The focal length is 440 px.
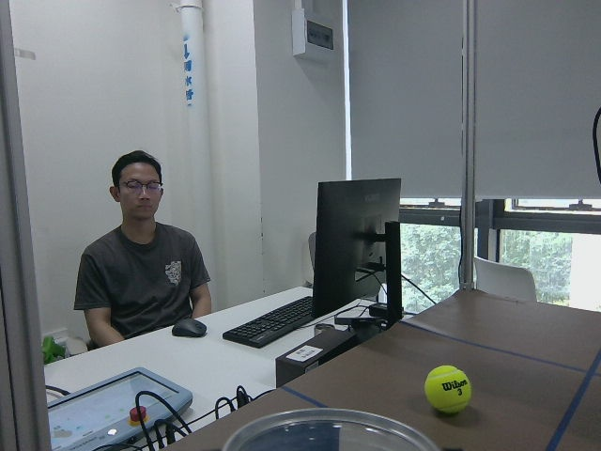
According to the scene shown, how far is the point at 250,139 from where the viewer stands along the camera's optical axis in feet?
7.495

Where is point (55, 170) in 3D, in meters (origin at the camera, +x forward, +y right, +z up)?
(2.112, -1.187, 0.276)

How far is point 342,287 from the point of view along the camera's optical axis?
106.8 centimetres

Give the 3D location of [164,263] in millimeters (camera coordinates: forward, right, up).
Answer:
(1645, -512, -136)

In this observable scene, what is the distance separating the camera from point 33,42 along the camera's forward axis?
2010 millimetres

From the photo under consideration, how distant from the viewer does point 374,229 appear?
1.191 metres

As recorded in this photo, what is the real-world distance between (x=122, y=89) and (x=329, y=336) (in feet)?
6.327

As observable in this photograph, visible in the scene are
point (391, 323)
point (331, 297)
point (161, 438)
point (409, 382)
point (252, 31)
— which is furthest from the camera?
point (252, 31)

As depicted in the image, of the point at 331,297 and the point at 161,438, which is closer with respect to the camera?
the point at 161,438

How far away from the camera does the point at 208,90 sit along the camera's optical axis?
2412mm

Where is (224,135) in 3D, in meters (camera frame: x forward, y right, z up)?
(2.391, -0.415, 0.503)

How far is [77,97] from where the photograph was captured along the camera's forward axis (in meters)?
2.165

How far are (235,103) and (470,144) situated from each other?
1.415m

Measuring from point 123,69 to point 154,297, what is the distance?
1383 mm

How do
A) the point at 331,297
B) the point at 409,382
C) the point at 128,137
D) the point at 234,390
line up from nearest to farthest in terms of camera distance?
the point at 409,382, the point at 234,390, the point at 331,297, the point at 128,137

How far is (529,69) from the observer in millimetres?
2146

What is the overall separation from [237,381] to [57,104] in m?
1.793

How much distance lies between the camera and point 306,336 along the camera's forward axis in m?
1.198

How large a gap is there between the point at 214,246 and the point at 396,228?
158.9 centimetres

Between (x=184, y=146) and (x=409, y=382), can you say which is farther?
(x=184, y=146)

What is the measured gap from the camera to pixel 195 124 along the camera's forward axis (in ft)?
7.786

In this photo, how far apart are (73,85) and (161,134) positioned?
513 mm
